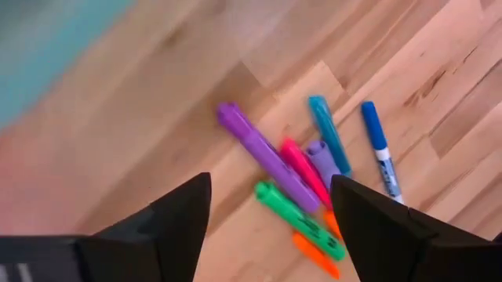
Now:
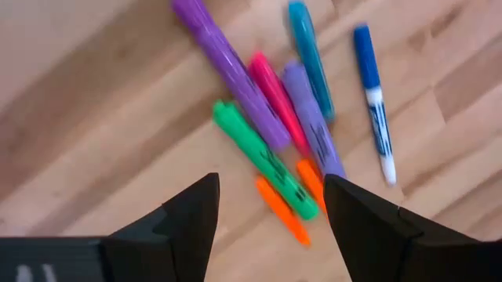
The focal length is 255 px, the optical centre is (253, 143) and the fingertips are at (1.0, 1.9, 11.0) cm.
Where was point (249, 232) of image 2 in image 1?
[289, 276]
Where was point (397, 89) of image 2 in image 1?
[398, 141]
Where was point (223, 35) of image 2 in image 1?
[260, 133]
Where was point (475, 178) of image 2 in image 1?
[469, 195]
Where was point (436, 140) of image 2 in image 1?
[433, 174]
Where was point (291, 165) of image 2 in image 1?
[321, 221]
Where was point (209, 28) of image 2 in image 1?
[251, 133]
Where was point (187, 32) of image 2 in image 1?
[230, 133]
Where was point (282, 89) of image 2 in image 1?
[310, 164]
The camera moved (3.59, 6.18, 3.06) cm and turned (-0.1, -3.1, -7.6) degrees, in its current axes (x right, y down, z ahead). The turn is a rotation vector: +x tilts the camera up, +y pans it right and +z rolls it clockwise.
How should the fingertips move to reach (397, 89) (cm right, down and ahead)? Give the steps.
Match in image 1: (398, 141)
Lens distortion: small
Corrected for the turn = (398, 141) rotated by (0.1, 3.1, 7.6) degrees = (416, 161)
Shift in y = 161 - 89 = 72 px
Pixels from centre = 161 - 143 = 18 px
Depth = (focal length * move down - pixels from centre * move ahead) / shift = (255 * 6.18 - 18 * 3.06) / 72 = (1575.9 - 55.08) / 72 = 1520.82 / 72 = 21.1 cm
Right of the camera: about 12.1 cm
Down from the camera: about -4.5 cm
Offset = (right, down, depth) - fingertips = (12.1, -4.5, 21.1) - (1.0, 1.9, 11.0) = (11.1, -6.4, 10.1) cm
Would the fingertips close on that exact spot? no
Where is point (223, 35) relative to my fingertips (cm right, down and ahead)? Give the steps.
Match in image 1: (260, 133)
Lens distortion: small
Corrected for the turn = (260, 133) rotated by (0.1, 3.1, 7.6) degrees = (275, 134)
Shift in y = 134 - 35 = 99 px
Pixels from centre = 134 - 143 = -9 px
Depth = (focal length * move down - pixels from centre * move ahead) / shift = (255 * 6.18 - (-9) * 3.06) / 99 = (1575.9 - (-27.54)) / 99 = 1603.44 / 99 = 16.2 cm
Right of the camera = (x - centre x) * depth / focal length = (223 - 253) * 16.2 / 255 = -1.9 cm
Down from the camera = (y - centre y) * depth / focal length = (35 - 143) * 16.2 / 255 = -6.9 cm
Offset = (right, down, depth) - fingertips = (-1.9, -6.9, 16.2) - (1.0, 1.9, 11.0) = (-2.9, -8.8, 5.2) cm
Would the fingertips close on that exact spot? no
